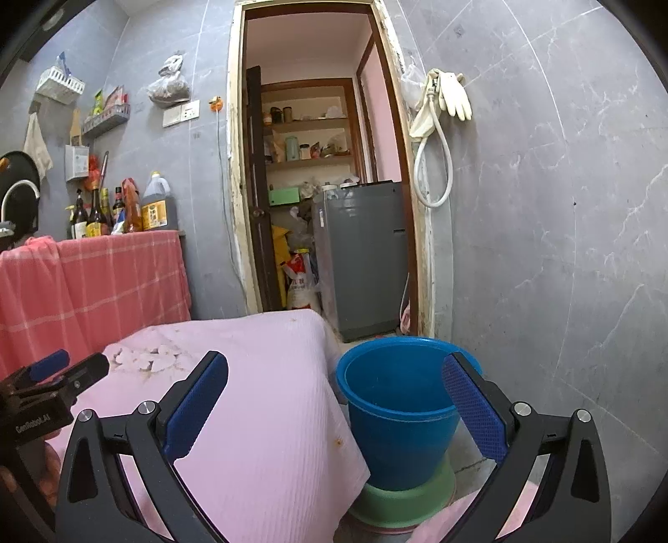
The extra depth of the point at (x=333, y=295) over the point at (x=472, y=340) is 21.0 inches.
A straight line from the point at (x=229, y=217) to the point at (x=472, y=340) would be 41.5 inches long.
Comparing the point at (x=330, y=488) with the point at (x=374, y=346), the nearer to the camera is the point at (x=330, y=488).
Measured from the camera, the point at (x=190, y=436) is 2.7 inches away.
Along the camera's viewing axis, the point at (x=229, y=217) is 34.9 inches out.
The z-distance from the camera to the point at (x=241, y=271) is 36.7 inches.
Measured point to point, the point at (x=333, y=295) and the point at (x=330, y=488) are 48.8 inches apart.
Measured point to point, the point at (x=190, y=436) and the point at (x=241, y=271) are 36.0 inches apart.
